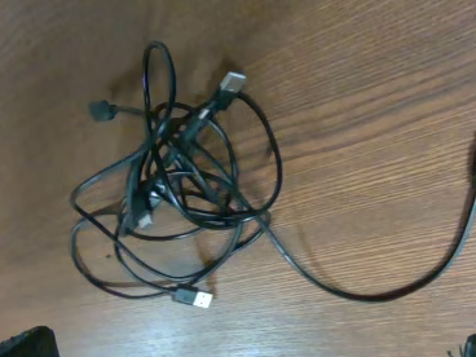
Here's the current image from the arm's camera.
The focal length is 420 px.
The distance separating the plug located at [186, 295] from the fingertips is 259 mm.
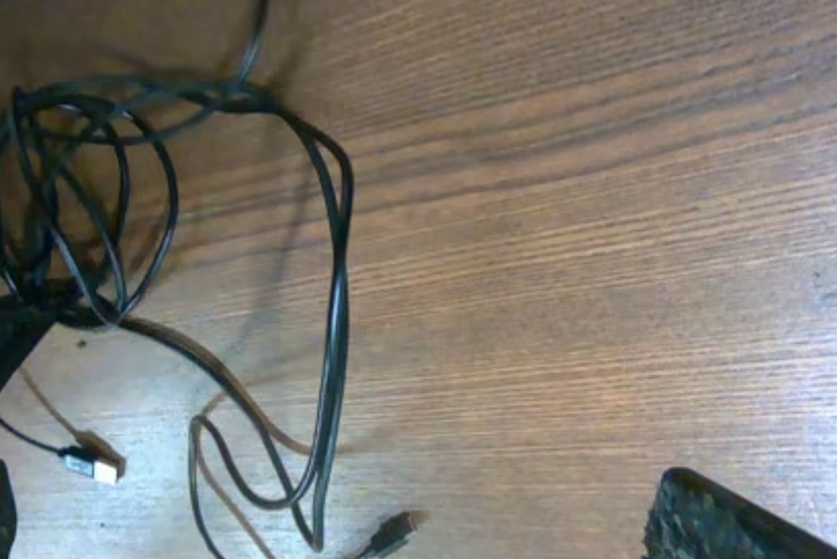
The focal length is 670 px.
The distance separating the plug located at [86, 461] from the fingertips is 307 mm.
